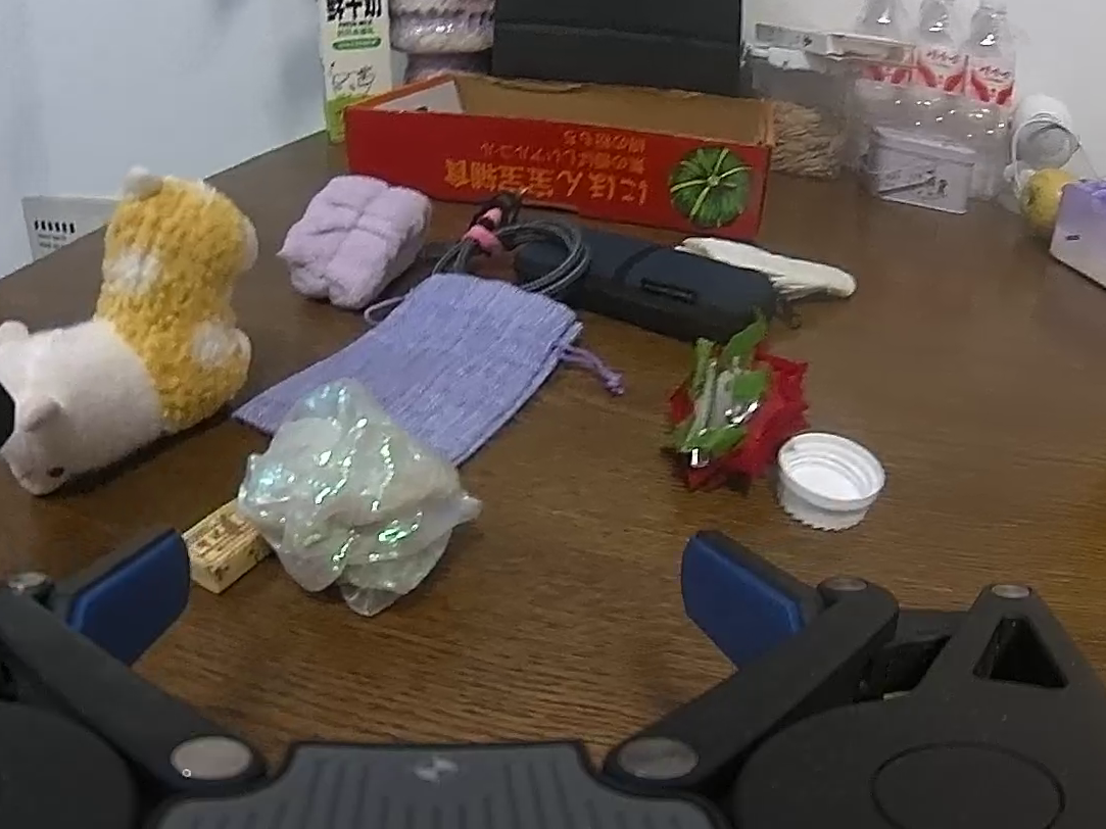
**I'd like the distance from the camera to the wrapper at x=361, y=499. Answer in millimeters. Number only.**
199

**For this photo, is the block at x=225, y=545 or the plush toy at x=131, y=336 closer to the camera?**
block

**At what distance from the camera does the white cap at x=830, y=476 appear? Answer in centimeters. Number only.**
24.2

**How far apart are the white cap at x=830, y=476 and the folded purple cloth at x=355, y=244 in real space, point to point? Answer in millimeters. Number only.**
263

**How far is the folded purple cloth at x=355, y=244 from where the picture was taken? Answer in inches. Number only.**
15.7

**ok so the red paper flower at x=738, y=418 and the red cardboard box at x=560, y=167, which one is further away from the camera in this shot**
red cardboard box

